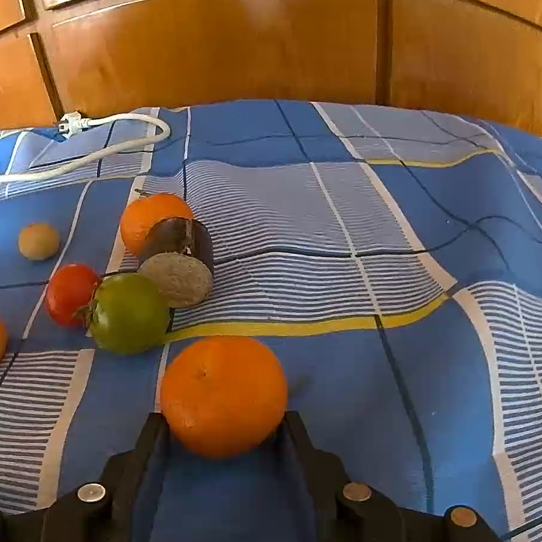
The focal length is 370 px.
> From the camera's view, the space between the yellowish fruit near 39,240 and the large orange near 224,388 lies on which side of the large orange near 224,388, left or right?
left
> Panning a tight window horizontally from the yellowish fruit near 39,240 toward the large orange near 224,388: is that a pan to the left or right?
right
